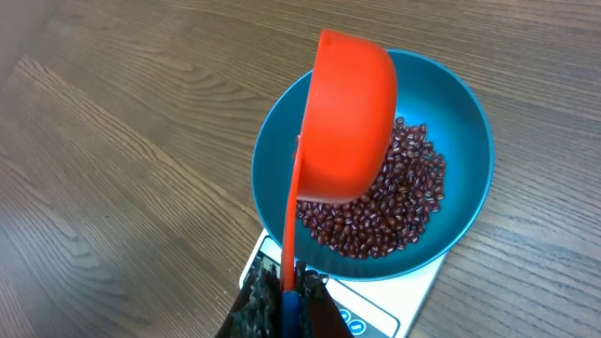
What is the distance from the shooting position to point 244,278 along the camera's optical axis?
342 mm

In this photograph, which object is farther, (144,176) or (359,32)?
(144,176)

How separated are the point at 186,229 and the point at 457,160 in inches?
11.73

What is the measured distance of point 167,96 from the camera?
49.3cm

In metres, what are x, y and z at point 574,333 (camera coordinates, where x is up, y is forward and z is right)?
(-0.114, 0.248, 0.191)

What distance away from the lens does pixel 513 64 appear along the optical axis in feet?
1.052

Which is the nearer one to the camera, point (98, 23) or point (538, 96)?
point (538, 96)

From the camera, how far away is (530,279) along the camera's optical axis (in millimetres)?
267

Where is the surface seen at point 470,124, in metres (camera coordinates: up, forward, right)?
(0.030, 0.234, 0.114)

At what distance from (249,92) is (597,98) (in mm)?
343

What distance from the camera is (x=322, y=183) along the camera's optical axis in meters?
0.111

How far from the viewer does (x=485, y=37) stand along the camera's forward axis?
1.113 feet

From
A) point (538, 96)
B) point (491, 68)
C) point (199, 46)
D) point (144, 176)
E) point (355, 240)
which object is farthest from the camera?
point (199, 46)

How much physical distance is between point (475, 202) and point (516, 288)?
10.7 centimetres

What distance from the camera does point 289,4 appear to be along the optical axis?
1.500 feet

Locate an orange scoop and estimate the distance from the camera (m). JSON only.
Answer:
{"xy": [347, 112], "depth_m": 0.103}

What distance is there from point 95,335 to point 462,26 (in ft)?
1.745

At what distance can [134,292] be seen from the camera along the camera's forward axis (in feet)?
1.337
